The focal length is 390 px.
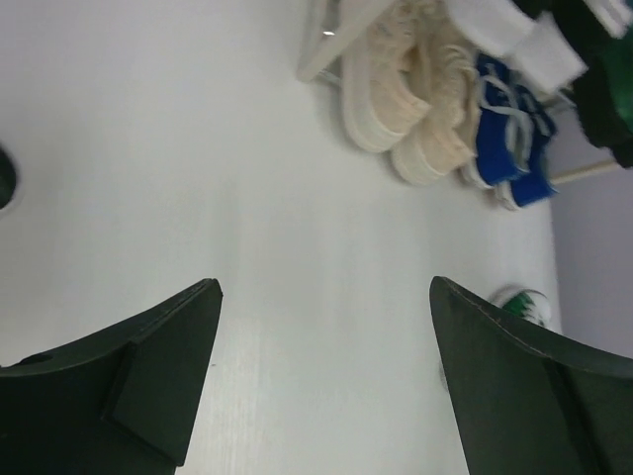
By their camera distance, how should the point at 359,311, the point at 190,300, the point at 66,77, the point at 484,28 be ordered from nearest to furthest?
the point at 190,300 < the point at 484,28 < the point at 66,77 < the point at 359,311

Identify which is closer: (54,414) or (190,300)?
(54,414)

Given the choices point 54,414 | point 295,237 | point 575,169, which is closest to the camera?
point 54,414

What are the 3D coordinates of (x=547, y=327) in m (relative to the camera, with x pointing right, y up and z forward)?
(0.350, -0.138, 0.593)

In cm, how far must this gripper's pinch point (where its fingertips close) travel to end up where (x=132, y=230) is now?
25.2

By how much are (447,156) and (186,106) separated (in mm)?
300

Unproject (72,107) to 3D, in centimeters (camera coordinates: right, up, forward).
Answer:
(-21.3, 11.2, 32.7)

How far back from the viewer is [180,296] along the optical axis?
12.1 cm

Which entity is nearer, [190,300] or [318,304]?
[190,300]

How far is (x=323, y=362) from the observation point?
420 mm

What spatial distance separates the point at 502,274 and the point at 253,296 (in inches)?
17.34

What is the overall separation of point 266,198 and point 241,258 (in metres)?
0.072

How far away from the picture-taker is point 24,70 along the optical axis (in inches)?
12.28

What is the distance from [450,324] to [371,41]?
15.54 inches

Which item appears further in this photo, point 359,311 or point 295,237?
point 359,311

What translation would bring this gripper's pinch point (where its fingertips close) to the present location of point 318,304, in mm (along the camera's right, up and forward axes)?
(-4, -54, 279)

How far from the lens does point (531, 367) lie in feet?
0.246

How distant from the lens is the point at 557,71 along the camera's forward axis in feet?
1.116

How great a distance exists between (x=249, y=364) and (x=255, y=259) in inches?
4.05

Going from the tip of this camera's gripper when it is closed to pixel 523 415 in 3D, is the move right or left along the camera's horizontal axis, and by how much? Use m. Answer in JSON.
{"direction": "right", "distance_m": 0.040}

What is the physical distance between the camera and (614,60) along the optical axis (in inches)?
15.86

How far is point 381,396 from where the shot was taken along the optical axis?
45.5cm

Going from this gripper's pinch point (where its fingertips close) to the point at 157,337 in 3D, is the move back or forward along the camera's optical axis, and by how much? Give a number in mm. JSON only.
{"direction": "back", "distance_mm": 54}

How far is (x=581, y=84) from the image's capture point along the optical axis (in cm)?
42.6

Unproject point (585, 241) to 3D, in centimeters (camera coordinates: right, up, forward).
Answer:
(51.1, -0.7, 74.2)

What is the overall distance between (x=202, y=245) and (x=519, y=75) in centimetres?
55.6

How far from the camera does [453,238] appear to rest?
0.575m
